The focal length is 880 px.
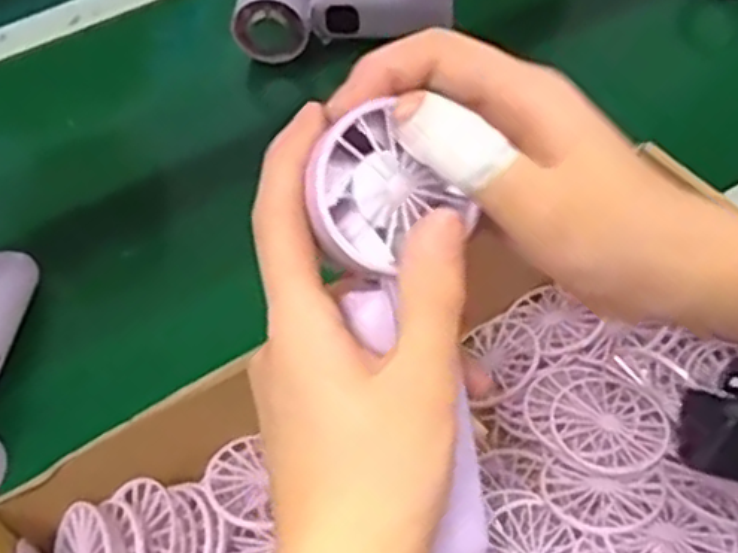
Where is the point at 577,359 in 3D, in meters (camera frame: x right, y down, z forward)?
(0.100, 0.040, 0.423)

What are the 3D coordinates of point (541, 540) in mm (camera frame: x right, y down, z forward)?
(73, 111, 375)

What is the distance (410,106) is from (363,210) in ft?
0.117

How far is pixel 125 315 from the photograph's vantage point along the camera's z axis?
49.9 centimetres

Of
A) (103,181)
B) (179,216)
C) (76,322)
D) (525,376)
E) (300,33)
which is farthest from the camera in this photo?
(103,181)

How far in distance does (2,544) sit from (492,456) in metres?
0.211

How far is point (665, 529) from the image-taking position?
0.359 m

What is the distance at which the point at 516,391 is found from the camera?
0.422 metres

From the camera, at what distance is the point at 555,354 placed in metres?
0.427

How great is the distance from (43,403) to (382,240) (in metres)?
0.277

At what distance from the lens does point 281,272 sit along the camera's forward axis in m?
0.270

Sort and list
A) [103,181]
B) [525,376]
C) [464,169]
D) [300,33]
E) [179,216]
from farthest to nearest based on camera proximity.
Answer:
[103,181] → [300,33] → [179,216] → [525,376] → [464,169]

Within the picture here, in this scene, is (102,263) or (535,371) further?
(102,263)

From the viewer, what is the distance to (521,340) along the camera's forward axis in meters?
0.436

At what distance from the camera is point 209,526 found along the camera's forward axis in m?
0.378

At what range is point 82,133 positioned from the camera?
0.871 meters

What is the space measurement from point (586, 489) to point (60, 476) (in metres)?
0.221

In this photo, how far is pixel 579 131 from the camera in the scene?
27.3cm

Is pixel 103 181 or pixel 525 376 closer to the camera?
pixel 525 376

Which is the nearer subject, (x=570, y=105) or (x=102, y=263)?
(x=570, y=105)

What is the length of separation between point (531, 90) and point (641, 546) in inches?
7.66

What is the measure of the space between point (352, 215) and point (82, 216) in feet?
1.175

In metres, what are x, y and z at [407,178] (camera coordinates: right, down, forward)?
(0.012, -0.030, 0.271)
